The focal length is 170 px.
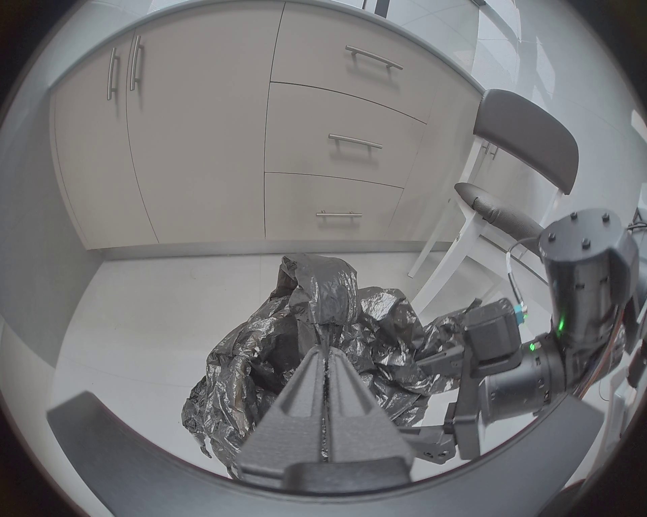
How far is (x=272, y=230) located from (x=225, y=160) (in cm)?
24.7

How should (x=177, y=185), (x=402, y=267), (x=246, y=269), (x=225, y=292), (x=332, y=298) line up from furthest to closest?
(x=402, y=267), (x=246, y=269), (x=225, y=292), (x=177, y=185), (x=332, y=298)

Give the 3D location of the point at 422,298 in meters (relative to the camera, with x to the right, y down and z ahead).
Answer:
(0.204, 0.082, 0.327)

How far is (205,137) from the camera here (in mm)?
313

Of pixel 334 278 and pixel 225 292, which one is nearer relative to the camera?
pixel 334 278

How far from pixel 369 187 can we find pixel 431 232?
16.96 inches

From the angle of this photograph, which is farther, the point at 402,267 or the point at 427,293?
the point at 402,267

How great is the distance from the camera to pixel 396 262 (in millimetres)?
779

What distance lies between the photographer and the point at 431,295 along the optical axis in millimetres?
313

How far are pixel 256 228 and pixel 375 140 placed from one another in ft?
1.431

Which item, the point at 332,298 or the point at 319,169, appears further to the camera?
the point at 319,169

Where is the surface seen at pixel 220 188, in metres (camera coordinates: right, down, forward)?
(-0.278, -0.190, 0.409)

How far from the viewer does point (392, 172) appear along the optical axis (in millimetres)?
497

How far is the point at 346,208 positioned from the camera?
0.552 metres

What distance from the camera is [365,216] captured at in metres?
0.594

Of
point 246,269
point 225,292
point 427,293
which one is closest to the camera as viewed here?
point 427,293

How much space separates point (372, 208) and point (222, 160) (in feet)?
1.571

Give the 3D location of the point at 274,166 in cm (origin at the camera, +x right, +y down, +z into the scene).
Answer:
(-12.6, -24.1, 41.2)

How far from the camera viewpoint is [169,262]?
1.768 feet

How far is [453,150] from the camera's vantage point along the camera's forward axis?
471mm

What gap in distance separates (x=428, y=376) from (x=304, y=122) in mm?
535

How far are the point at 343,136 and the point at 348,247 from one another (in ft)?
1.464

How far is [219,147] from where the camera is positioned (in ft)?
1.117
